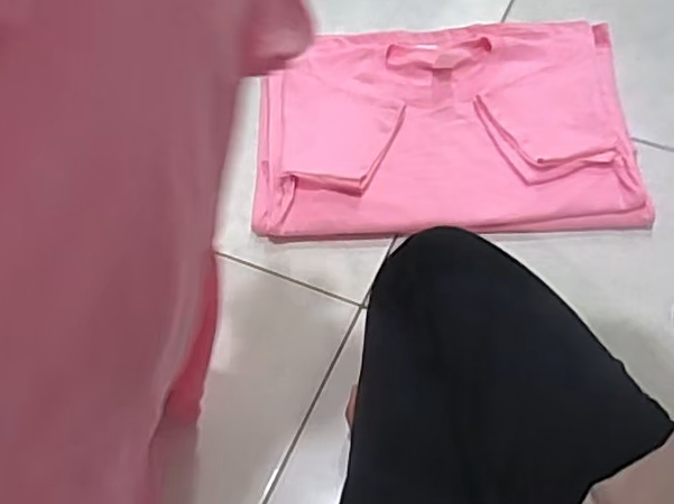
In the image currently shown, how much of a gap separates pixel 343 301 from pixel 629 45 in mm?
680

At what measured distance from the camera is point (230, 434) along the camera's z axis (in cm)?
78.7

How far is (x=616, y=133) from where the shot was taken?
942 millimetres

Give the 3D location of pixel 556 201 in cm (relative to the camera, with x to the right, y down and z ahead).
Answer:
(28.9, -6.6, 91.7)

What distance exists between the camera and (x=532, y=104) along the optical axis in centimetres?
98.8

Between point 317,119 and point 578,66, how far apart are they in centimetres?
39.2

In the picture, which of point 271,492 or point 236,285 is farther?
point 236,285

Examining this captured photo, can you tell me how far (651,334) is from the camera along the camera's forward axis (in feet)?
2.722

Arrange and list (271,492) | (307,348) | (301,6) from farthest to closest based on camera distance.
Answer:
(307,348), (271,492), (301,6)

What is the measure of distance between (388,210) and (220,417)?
0.344 m

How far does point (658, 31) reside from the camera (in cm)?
116.5

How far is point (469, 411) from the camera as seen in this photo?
608mm

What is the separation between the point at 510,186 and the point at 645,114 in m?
0.273

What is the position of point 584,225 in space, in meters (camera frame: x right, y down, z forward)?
(0.327, -0.034, 0.921)

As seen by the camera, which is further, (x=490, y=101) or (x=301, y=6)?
(x=490, y=101)

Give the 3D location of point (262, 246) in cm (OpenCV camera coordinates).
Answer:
(-9.9, -0.6, 93.0)

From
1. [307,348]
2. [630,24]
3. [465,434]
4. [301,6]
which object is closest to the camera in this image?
[301,6]

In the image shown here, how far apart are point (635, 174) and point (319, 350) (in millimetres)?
476

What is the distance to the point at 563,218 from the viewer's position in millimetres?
917

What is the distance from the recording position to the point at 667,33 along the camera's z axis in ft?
3.788

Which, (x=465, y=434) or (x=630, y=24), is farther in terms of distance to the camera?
(x=630, y=24)

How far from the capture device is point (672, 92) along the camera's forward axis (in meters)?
1.043

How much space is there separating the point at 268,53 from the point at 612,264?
1.974 ft
